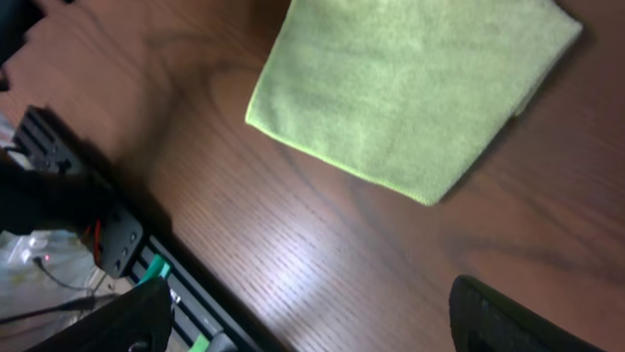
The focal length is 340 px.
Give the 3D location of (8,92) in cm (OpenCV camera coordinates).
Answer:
(-48.7, -13.4, 53.0)

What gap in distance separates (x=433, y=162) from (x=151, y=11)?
39.3 centimetres

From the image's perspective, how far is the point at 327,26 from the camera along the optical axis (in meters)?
0.323

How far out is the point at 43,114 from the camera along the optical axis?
0.477 m

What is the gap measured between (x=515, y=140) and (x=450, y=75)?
68mm

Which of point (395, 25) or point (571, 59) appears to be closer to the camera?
point (571, 59)

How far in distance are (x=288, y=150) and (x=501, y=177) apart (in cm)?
18.0

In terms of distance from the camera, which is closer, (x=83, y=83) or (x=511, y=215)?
(x=511, y=215)

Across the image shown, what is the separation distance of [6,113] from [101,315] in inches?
25.43

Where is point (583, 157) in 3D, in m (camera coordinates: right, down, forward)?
(0.186, -0.013, 0.235)

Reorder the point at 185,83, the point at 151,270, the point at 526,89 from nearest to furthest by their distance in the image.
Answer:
the point at 526,89, the point at 151,270, the point at 185,83

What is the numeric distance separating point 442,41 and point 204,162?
0.253m

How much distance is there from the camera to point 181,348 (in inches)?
12.70

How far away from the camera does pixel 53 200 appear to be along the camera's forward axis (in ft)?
1.068

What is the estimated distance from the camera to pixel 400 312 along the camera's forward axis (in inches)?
10.55

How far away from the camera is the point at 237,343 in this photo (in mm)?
297

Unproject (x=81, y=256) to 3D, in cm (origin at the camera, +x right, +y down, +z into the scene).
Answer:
(-24.8, 8.6, 35.5)

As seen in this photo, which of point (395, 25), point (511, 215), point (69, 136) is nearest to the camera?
point (511, 215)

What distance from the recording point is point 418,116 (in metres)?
0.271

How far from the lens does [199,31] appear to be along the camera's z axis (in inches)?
15.23

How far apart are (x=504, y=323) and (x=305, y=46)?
0.309 m

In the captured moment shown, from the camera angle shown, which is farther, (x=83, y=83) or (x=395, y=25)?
(x=83, y=83)

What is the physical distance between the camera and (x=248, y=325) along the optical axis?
31.0cm
